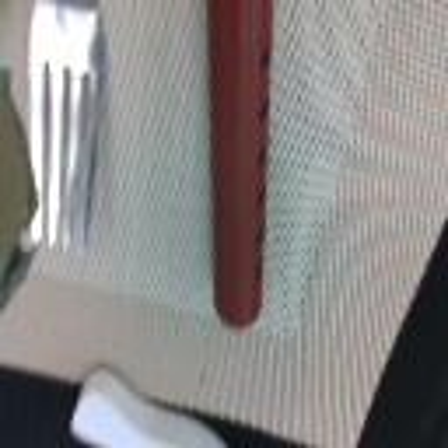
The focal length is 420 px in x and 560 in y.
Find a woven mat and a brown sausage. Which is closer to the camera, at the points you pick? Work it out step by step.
Woven mat: pixel (351, 229), depth: about 17.2 cm
Brown sausage: pixel (239, 159), depth: about 14.8 cm
Compare the depths: 14.8 < 17.2
Closer: brown sausage
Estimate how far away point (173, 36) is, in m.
0.144
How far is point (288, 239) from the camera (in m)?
0.173
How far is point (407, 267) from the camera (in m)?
0.180
